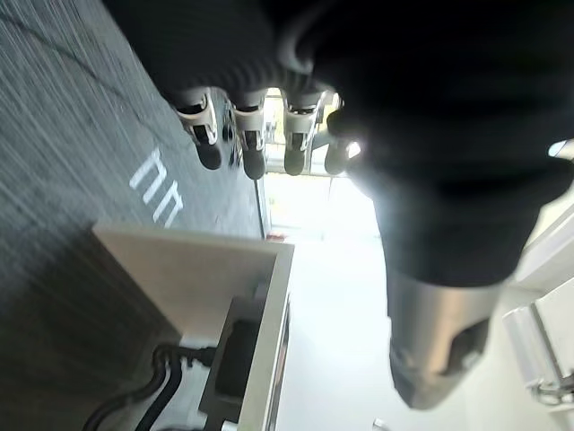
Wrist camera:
**Question:** Does the spot at (469, 279) or the spot at (499, 47) sit farther from the camera? Return JSON.
**Answer:** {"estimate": "spot at (469, 279)"}

**Question:** how far away is the spot at (508, 231) from the camera in this shot
Use centimetres. Return JSON.
**Answer:** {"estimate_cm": 5.6}

**Question:** Which is the more distant of the spot at (149, 156) and the spot at (217, 57)? Return JSON.
**Answer:** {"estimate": "spot at (149, 156)"}

**Question:** From where the camera sits, does the spot at (462, 167) lie nearer than the spot at (415, 333)? Return JSON.
**Answer:** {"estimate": true}

